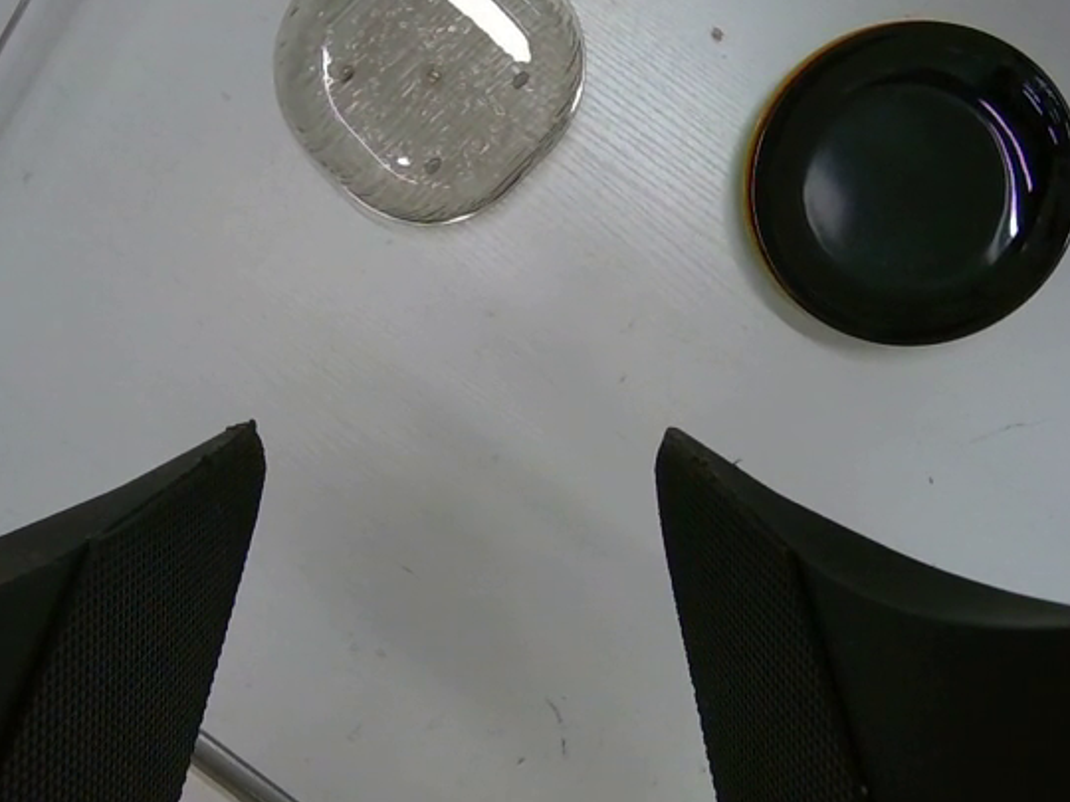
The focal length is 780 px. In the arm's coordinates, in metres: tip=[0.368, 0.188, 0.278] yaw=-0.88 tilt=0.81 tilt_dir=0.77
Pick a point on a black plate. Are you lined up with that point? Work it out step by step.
Black plate: pixel (918, 161)
Going straight down, the gripper lands at: (519, 346)
Gap right in the image: about 0.191 m
Gap up in the image: about 0.093 m
Image right, in the arm's axes = (cos(yaw), sin(yaw)) = (cos(-0.88), sin(-0.88)) = (0.637, -0.771)
Image up, in the arm's axes = (-sin(yaw), cos(yaw)) = (0.771, 0.637)
Move = gap right * image right + gap up * image up = 0.191 * (0.637, -0.771) + 0.093 * (0.771, 0.637) = (0.193, -0.088) m
Goal = tip + move = (0.368, 0.188) + (0.193, -0.088) = (0.561, 0.100) m
Distance to move = sqrt(0.193^2 + (-0.088)^2) = 0.212 m
Lined up (within 0.02 m)? 0.212 >= 0.02, so no
